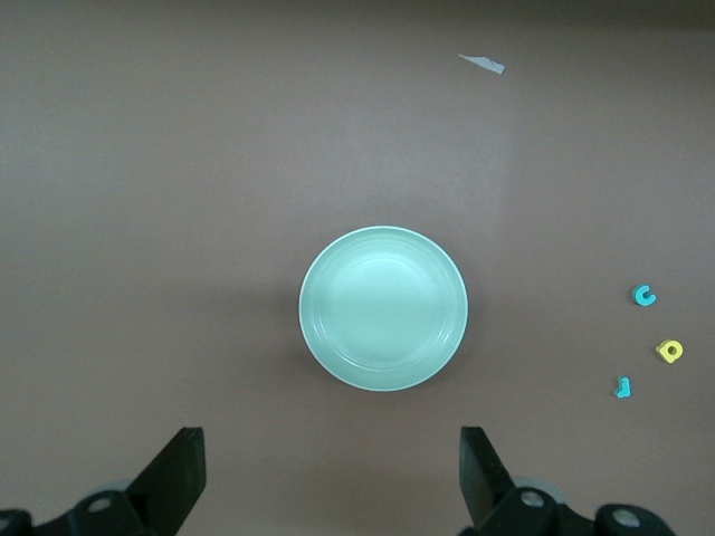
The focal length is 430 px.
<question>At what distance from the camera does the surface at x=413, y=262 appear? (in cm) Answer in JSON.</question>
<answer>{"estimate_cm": 52.1}</answer>
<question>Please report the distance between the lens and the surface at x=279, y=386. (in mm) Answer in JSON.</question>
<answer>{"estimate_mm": 549}</answer>
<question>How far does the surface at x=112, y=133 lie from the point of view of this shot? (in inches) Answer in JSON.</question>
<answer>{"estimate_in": 20.4}</answer>
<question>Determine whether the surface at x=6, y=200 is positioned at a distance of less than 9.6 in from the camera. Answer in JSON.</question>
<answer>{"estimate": false}</answer>
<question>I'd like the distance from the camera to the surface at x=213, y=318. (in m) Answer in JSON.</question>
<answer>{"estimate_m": 0.541}</answer>
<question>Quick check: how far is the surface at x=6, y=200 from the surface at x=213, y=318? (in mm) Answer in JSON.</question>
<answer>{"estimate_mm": 294}</answer>
